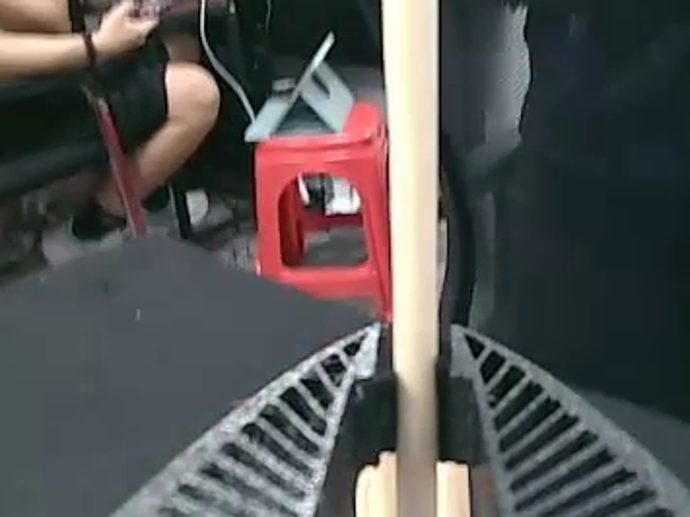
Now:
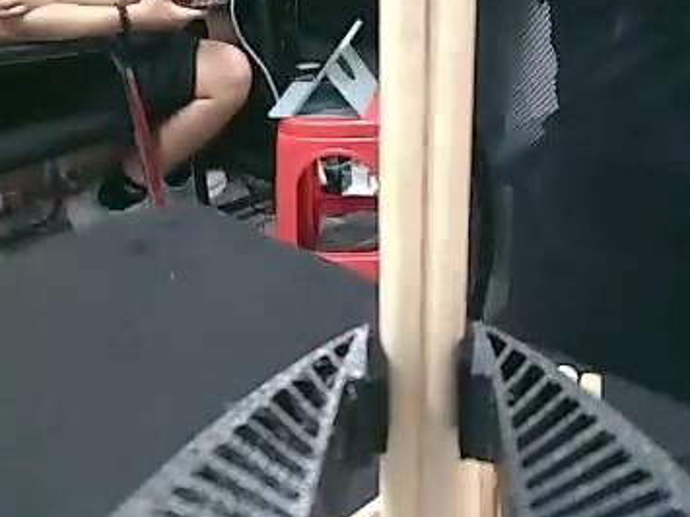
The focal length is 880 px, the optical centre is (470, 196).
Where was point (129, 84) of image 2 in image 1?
[101, 114]
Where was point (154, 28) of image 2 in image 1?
[120, 56]
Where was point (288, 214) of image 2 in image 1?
[271, 234]
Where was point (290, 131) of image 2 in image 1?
[268, 151]
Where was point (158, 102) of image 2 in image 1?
[131, 130]
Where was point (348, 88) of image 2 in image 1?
[324, 105]
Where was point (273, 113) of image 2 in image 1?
[249, 134]
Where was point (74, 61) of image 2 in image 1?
[44, 95]
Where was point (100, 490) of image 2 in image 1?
out of view
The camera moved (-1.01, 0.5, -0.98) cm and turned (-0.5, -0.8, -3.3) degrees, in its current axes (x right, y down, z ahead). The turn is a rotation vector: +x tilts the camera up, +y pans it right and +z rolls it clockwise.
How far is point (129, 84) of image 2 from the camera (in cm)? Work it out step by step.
Same point in image 1: (101, 114)
Lens distortion: small
Corrected for the turn = (101, 114) rotated by (0.5, 0.8, 3.3) degrees = (121, 86)
Disparity in x = 121 - 129 = -8 px, too small to triangulate
Depth ≈ 146.2 cm
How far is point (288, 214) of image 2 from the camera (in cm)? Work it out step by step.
Same point in image 1: (271, 234)
Lens distortion: small
Corrected for the turn = (271, 234) rotated by (0.5, 0.8, 3.3) degrees = (282, 215)
Disparity in x = 282 - 288 = -6 px, too small to triangulate
Depth ≈ 153.1 cm
